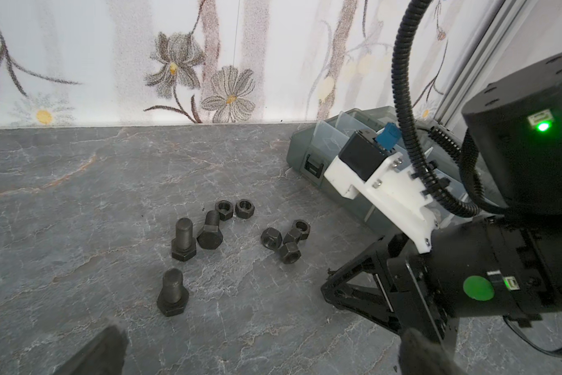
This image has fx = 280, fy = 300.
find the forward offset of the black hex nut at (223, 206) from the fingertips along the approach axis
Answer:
22.4 cm
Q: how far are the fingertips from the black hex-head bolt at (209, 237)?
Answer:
19.5 cm
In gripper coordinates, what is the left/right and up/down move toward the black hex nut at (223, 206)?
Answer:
left 4.2 cm and down 8.6 cm
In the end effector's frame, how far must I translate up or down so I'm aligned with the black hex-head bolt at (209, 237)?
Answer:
down 8.6 cm
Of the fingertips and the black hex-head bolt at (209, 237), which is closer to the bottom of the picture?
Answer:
the fingertips
